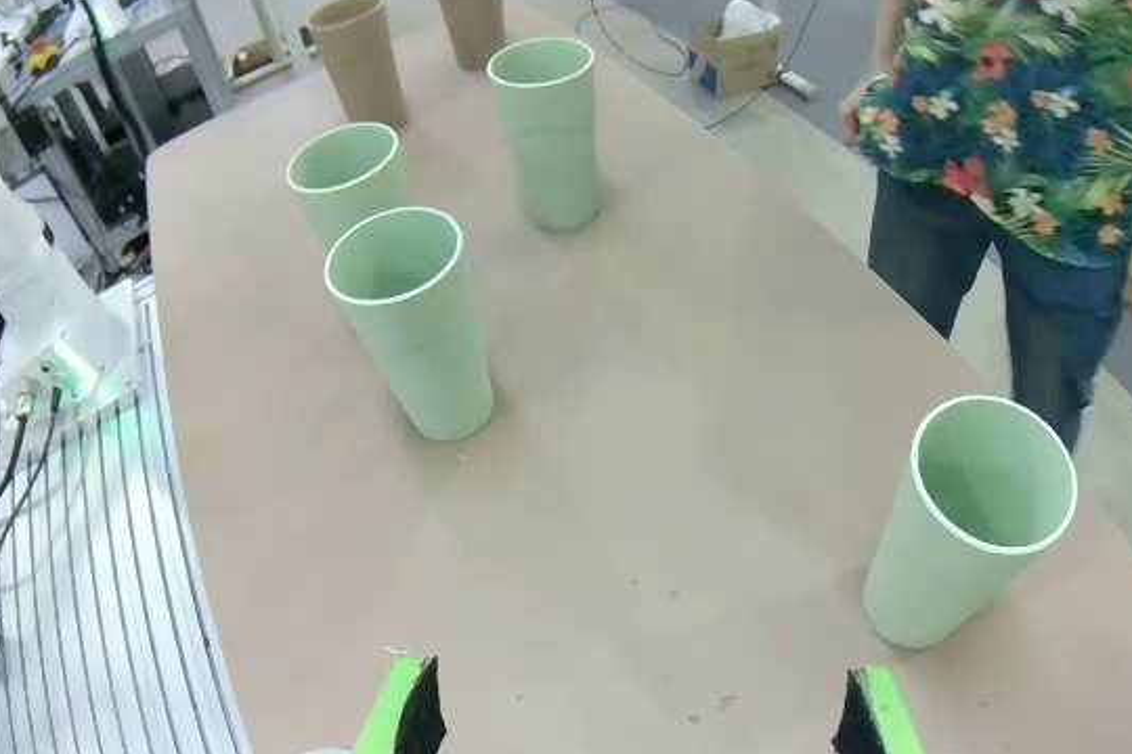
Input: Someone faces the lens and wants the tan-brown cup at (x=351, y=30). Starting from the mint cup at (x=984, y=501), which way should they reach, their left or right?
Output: right
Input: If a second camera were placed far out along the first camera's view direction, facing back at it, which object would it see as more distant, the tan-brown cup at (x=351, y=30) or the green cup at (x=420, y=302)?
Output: the green cup
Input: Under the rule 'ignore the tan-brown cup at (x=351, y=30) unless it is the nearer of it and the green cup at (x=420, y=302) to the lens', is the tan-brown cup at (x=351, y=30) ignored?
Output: yes
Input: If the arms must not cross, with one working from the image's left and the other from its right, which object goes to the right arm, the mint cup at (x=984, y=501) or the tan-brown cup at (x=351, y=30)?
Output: the mint cup
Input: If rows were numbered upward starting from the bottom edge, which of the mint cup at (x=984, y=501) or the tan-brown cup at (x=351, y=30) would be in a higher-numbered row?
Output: the tan-brown cup
